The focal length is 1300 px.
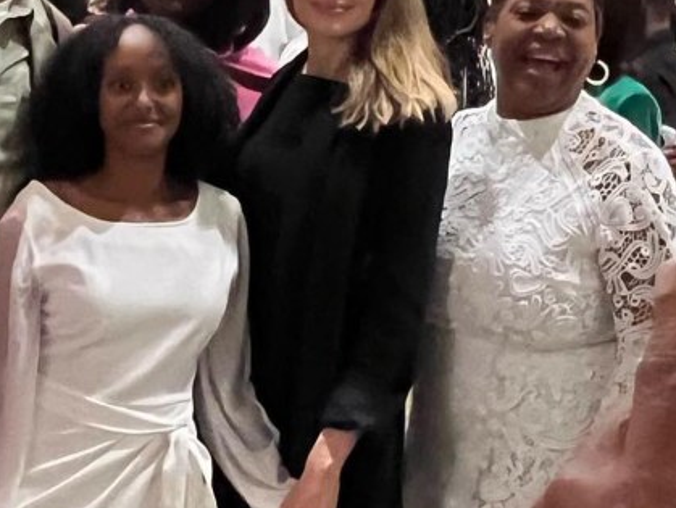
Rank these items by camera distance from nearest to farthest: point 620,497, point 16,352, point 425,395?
point 620,497 < point 16,352 < point 425,395

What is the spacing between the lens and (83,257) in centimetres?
173

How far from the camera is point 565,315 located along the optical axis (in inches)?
73.1

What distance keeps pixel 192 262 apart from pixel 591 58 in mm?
657

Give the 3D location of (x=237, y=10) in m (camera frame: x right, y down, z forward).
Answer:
(-0.19, -0.46, 2.44)

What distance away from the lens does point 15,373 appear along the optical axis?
1.72 meters

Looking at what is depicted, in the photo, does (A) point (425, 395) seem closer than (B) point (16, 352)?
No

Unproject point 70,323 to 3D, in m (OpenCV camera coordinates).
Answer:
(-0.36, 0.09, 1.74)

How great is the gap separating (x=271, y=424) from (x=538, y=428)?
1.25 feet

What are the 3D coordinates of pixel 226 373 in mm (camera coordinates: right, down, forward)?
(-165, 174, 1930)

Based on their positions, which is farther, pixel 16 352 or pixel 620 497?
pixel 16 352

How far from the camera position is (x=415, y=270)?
6.13 feet

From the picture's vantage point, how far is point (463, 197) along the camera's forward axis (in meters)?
1.96

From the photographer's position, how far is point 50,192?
176 cm

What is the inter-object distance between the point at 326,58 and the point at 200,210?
31cm

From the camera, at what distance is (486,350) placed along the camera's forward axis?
75.6 inches

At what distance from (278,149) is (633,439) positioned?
1.31 m

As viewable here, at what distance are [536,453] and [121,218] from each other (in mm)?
673

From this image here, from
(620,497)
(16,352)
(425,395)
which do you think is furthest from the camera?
(425,395)

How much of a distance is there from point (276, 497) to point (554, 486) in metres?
1.30

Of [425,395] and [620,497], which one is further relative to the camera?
[425,395]

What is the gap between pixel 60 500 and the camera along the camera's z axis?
5.85ft

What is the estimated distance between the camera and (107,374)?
1777mm
